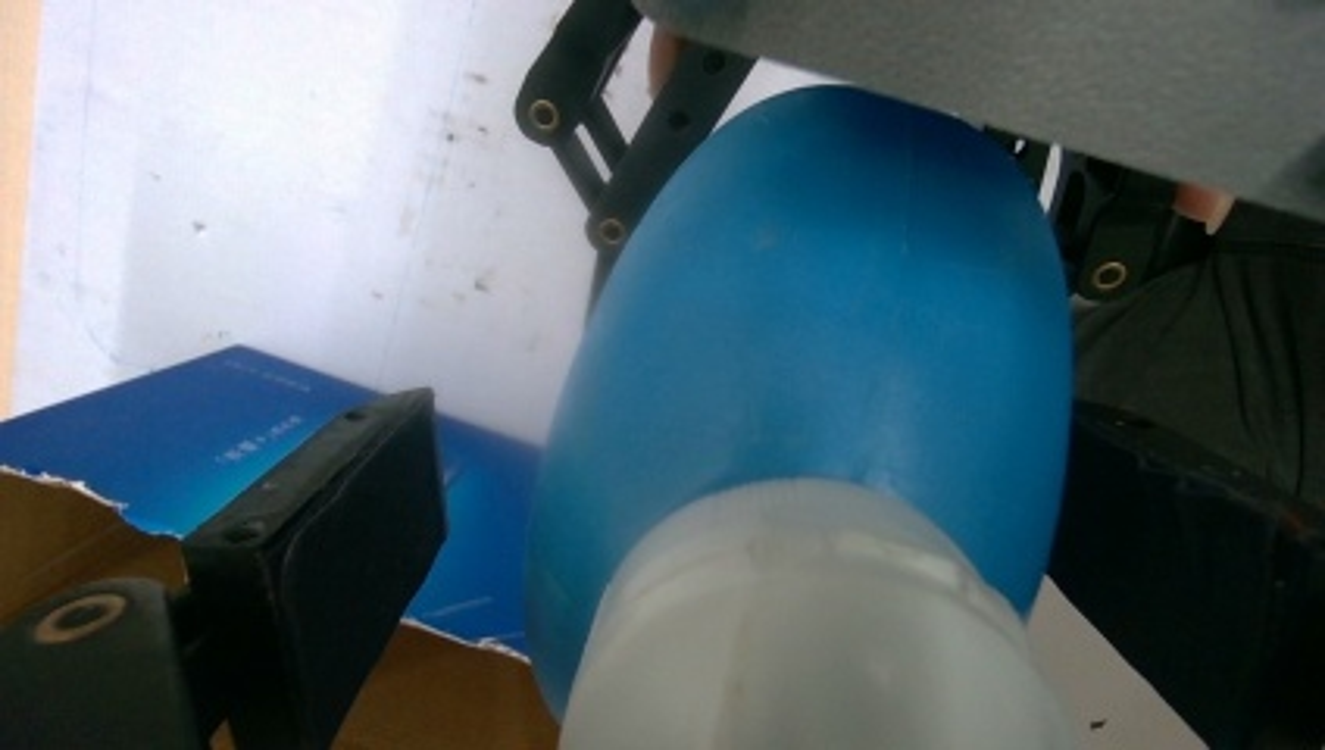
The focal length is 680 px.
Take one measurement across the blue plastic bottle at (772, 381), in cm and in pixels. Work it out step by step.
Physical span ~ 6.7 cm
Edges: (554, 427), (1068, 319)
Apparent span = sqrt((1068 - 554)**2 + (427 - 319)**2) = 525 px
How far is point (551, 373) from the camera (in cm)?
37.7
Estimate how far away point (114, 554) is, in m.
0.331
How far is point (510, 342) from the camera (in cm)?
37.3
